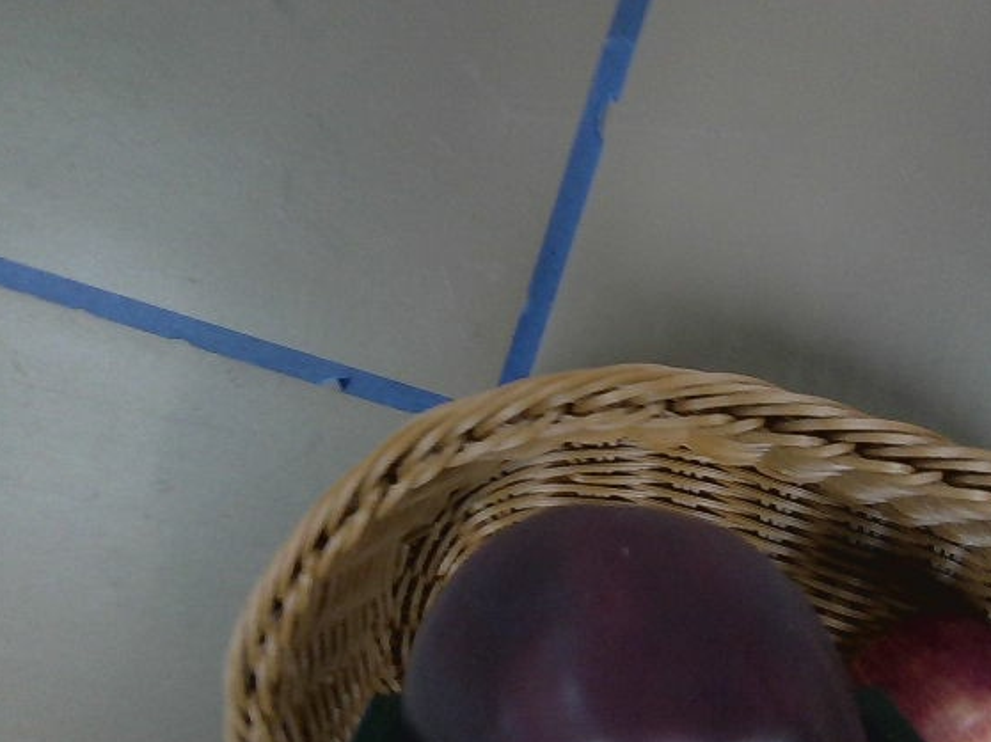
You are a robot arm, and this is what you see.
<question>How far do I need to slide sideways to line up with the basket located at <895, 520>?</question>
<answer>0.105 meters to the right</answer>
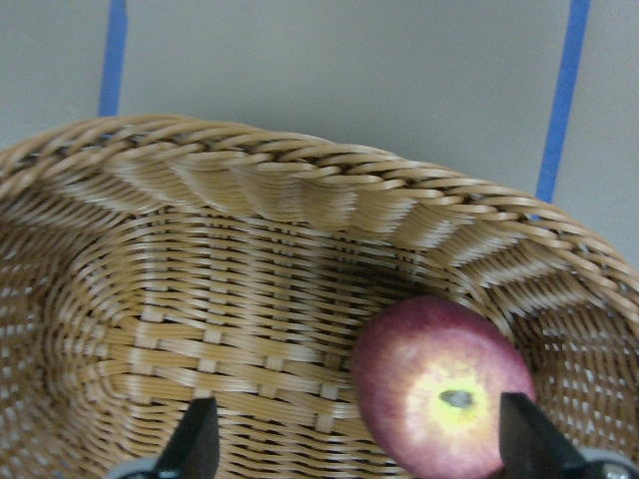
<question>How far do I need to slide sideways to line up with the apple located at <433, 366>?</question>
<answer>0.032 meters to the right</answer>
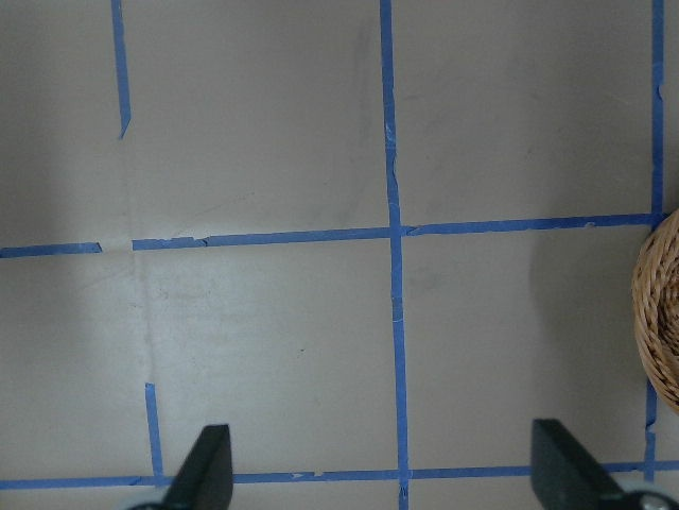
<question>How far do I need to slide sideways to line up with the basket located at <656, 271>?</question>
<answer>0.229 meters to the right</answer>
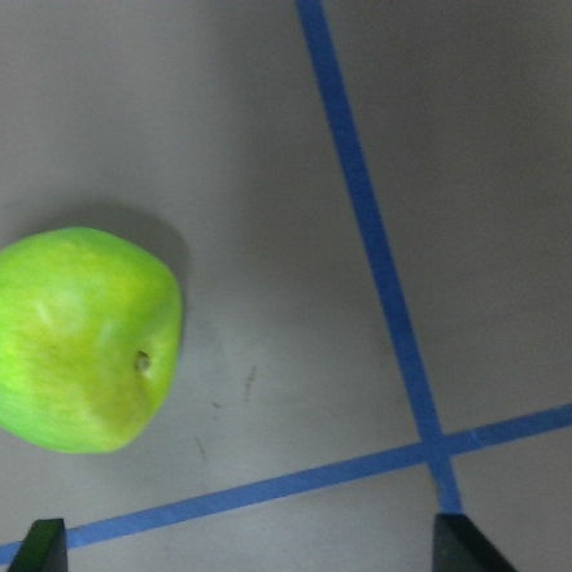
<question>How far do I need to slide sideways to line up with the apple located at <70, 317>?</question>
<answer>0.057 meters to the left</answer>
